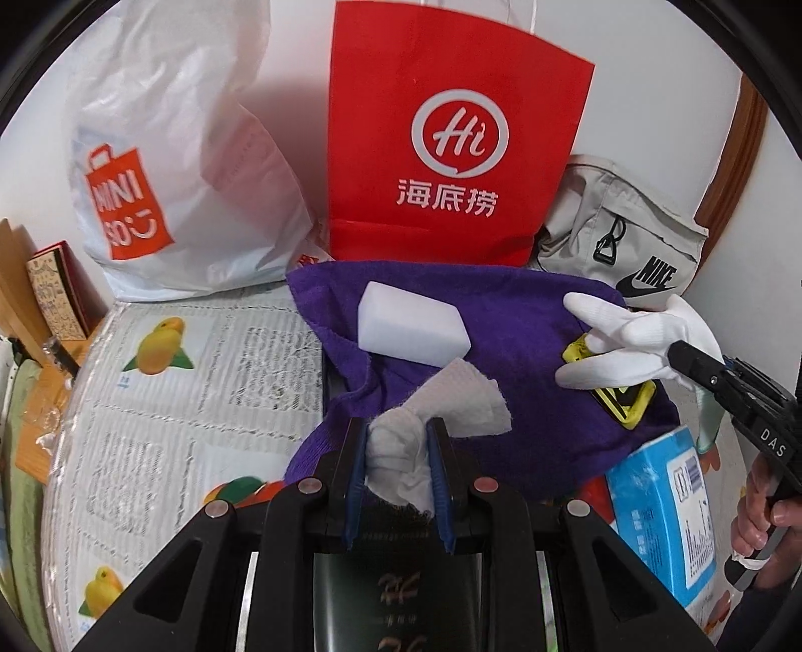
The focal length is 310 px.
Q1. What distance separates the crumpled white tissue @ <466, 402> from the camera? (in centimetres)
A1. About 13.9 centimetres

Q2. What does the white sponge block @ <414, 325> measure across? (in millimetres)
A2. About 53 millimetres

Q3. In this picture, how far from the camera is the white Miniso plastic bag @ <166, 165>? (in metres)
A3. About 0.133 metres

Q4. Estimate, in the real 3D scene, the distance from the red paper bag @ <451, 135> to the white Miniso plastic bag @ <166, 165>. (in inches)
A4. About 8.8 inches

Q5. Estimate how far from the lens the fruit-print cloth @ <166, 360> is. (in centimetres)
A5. About 22.0 centimetres

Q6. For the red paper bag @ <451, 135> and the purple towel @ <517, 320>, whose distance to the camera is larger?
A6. The purple towel

